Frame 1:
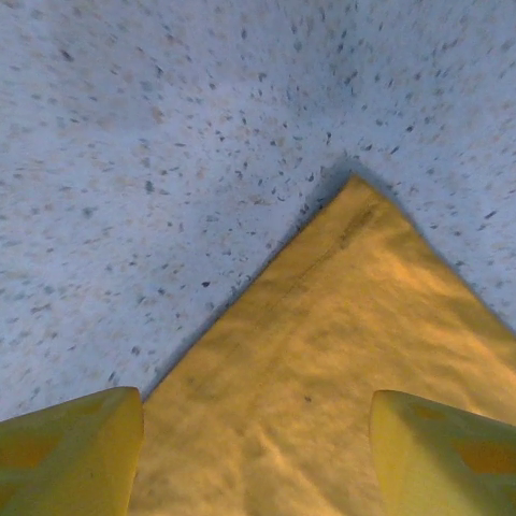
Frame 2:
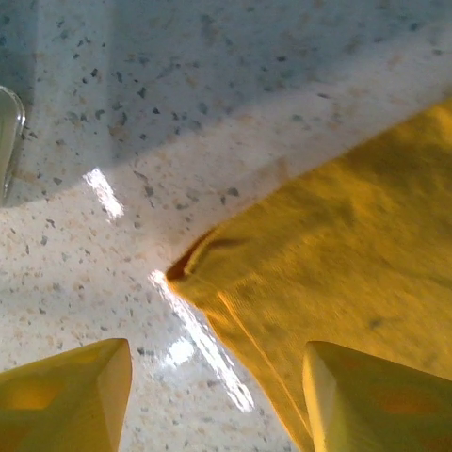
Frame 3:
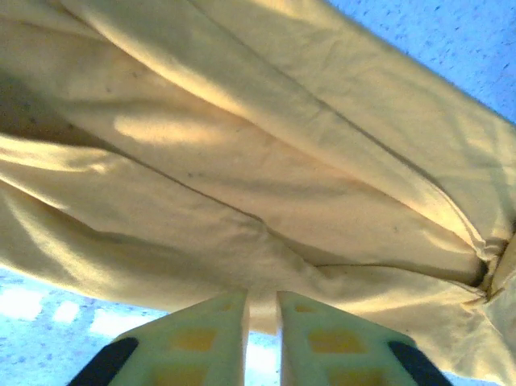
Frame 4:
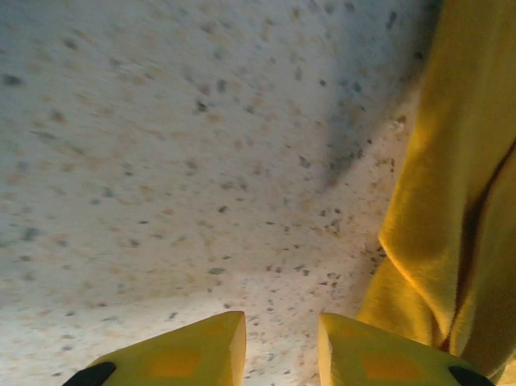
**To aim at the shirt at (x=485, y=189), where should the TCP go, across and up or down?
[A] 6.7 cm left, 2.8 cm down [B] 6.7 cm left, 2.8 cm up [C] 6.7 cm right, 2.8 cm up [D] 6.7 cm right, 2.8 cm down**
C

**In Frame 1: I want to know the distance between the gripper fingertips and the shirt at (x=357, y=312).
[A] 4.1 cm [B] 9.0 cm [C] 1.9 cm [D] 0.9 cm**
B

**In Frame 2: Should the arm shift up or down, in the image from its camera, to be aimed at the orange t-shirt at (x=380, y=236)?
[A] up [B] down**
A

